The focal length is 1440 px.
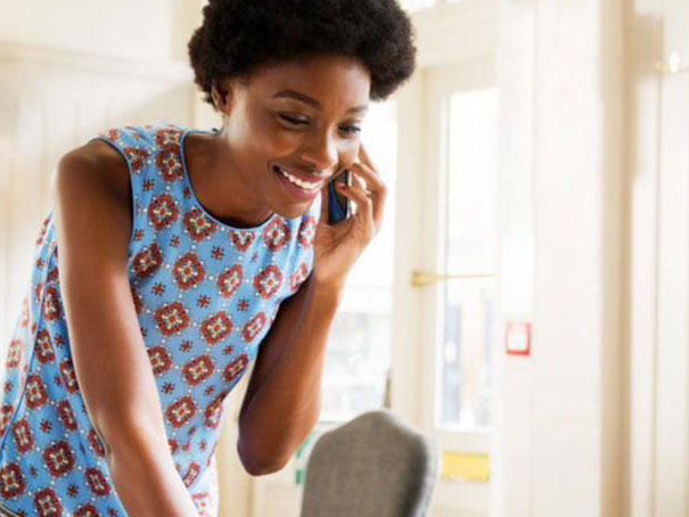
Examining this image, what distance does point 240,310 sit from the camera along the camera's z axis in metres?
1.42

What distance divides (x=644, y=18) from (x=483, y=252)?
1128 millimetres

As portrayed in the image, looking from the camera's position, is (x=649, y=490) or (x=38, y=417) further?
(x=649, y=490)

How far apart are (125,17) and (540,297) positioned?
7.48ft

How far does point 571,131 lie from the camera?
149 inches

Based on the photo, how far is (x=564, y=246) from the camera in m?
3.82

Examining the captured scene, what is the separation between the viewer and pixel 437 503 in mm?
4623

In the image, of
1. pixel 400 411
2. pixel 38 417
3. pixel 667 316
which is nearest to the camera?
pixel 38 417

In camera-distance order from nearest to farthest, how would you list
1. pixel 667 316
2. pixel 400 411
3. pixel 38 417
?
pixel 38 417, pixel 667 316, pixel 400 411

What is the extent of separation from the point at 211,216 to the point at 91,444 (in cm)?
24

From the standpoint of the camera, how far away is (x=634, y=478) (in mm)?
3650

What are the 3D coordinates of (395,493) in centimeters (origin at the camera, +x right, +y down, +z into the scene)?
(13, 58, 353)

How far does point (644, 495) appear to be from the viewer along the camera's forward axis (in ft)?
11.9

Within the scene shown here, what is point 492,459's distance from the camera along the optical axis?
13.3 ft

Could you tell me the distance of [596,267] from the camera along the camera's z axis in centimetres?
371

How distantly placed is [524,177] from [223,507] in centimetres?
203

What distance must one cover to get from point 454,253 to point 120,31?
1616 mm

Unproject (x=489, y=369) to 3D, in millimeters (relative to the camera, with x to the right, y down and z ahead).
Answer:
(458, 353, 4540)

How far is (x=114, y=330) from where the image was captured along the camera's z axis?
4.09 ft

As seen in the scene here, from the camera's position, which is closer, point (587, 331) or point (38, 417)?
point (38, 417)

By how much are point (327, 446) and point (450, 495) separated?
2.90 feet

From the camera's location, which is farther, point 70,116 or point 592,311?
point 70,116

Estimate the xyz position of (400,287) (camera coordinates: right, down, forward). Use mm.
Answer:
(187, 97, 4826)
